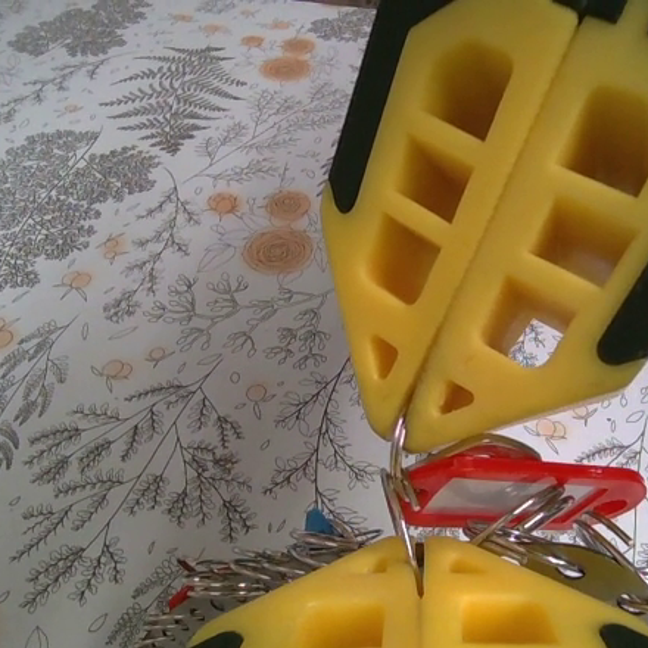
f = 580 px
How far is the fingertip position from the red plastic tag at (466,486)?
1: 15 millimeters
2: 120 millimeters
3: 59 millimeters
4: 29 millimeters
-> 1: 15 millimeters
